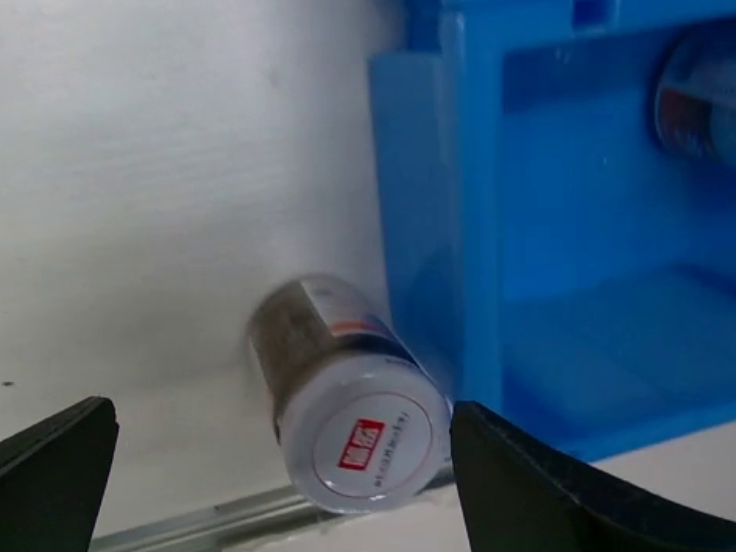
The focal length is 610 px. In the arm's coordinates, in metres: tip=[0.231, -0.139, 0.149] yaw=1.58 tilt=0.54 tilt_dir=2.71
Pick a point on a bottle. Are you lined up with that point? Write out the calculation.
Bottle: at (360, 417)
Going straight down, the gripper lands at: (214, 264)
Offset right in the picture ≈ 0.037 m
Offset up in the picture ≈ -0.031 m
Picture right, in the arm's axes = (cos(yaw), sin(yaw)) = (cos(1.58), sin(1.58)) = (-0.009, 1.000)
Picture up, in the arm's axes = (-sin(yaw), cos(yaw)) = (-1.000, -0.009)
Move = offset right × picture right + offset up × picture up = 0.037 × (-0.009, 1.000) + (-0.031) × (-1.000, -0.009) = (0.031, 0.037) m
New position = tip + move = (0.231, -0.139) + (0.031, 0.037) = (0.262, -0.102) m
Length of the move = √(0.031² + 0.037²) = 0.048 m
Lined up (within 0.02 m)? 0.048 ≥ 0.02, so no
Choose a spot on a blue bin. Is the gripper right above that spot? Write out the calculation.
Blue bin: at (605, 287)
Going straight down, the gripper lands at: (214, 264)
Offset right in the picture ≈ 0.202 m
Offset up in the picture ≈ -0.024 m
Picture right, in the arm's axes = (cos(yaw), sin(yaw)) = (cos(1.58), sin(1.58)) = (-0.009, 1.000)
Picture up, in the arm's axes = (-sin(yaw), cos(yaw)) = (-1.000, -0.009)
Move = offset right × picture right + offset up × picture up = 0.202 × (-0.009, 1.000) + (-0.024) × (-1.000, -0.009) = (0.022, 0.202) m
New position = tip + move = (0.231, -0.139) + (0.022, 0.202) = (0.253, 0.063) m
Length of the move = √(0.022² + 0.202²) = 0.203 m
Lined up (within 0.02 m)? 0.203 ≥ 0.02, so no
